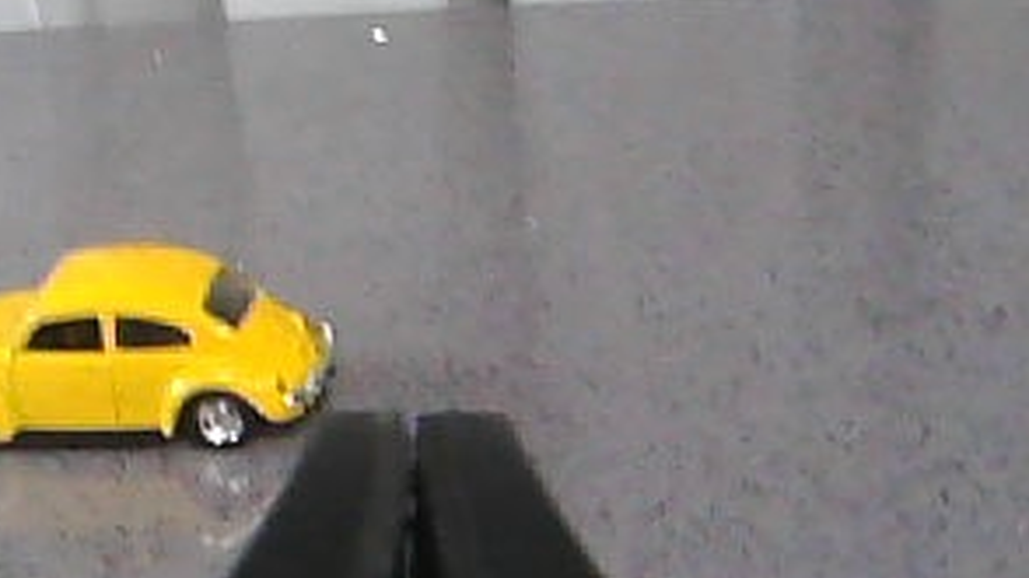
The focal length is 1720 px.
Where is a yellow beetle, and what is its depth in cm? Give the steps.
Location: (159, 338)
Endpoints: (108, 246), (110, 428)
Apparent size = sqrt((110 - 108)**2 + (428 - 246)**2) = 182 px
Actual size ~ 4.6 cm
Depth = focal length * actual size / apparent size = 1720 * 4.6 / 182 = 43.5 cm
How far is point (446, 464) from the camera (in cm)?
10.4
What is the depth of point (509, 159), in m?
0.594
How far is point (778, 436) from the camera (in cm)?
40.9
